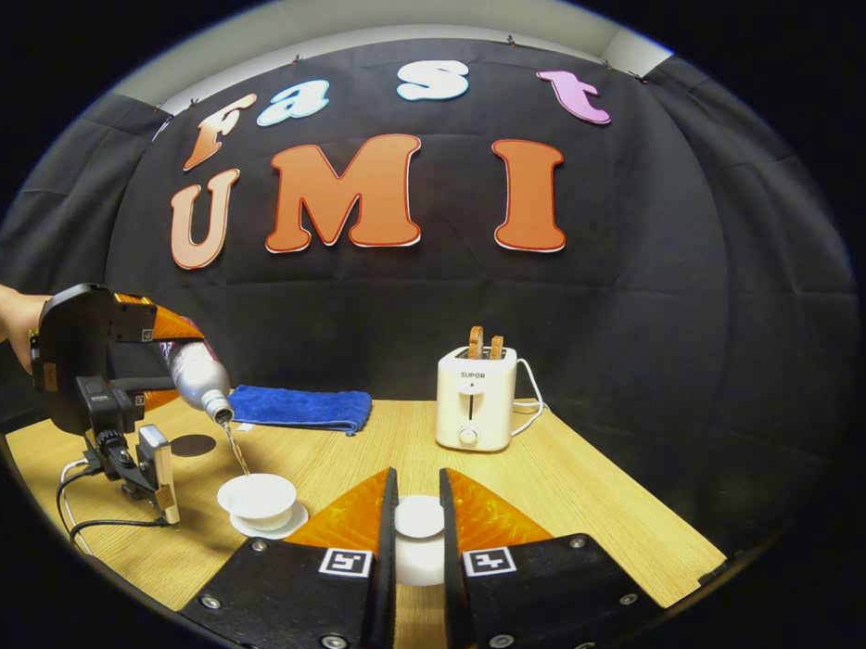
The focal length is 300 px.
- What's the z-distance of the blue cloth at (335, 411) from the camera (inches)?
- ~23.3 in.
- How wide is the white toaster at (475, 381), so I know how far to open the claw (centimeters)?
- ~11.9 cm.
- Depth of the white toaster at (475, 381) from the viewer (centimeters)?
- ~41.9 cm.
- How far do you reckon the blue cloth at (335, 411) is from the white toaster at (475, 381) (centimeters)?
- ~32.3 cm.
